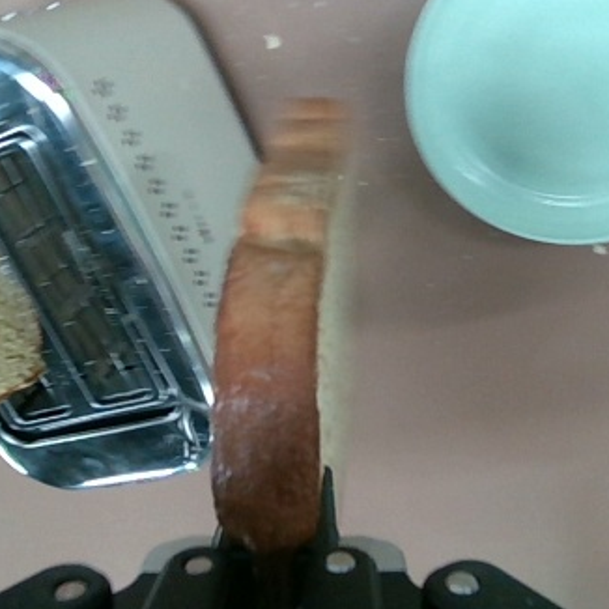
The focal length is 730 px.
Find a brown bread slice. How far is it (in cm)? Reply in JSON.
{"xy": [271, 376], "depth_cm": 12.2}
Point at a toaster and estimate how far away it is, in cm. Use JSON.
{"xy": [99, 208], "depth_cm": 32.0}
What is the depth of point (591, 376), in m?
0.517
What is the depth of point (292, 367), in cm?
12.2
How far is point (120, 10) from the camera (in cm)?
38.2
